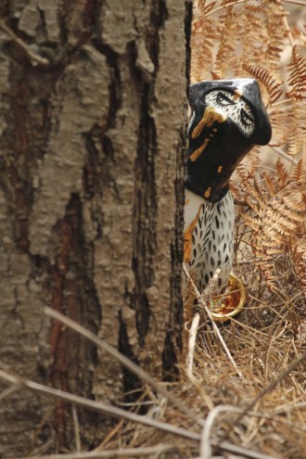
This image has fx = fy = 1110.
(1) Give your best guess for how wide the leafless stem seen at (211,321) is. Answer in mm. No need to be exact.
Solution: 3 mm
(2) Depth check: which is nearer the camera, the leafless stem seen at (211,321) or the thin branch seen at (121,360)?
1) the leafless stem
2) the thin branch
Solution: 2
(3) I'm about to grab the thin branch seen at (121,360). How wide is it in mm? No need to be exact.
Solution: 5 mm
